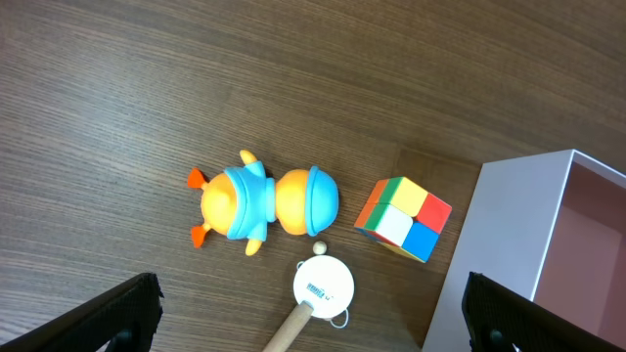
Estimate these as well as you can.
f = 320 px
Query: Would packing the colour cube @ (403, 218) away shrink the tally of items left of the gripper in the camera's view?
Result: no
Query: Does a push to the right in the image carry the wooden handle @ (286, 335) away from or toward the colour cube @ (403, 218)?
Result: toward
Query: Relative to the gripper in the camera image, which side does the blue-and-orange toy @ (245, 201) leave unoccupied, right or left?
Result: right
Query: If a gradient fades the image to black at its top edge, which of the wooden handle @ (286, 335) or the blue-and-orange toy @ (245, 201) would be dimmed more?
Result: the blue-and-orange toy
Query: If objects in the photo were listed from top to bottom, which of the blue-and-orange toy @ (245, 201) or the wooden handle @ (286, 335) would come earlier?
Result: the blue-and-orange toy
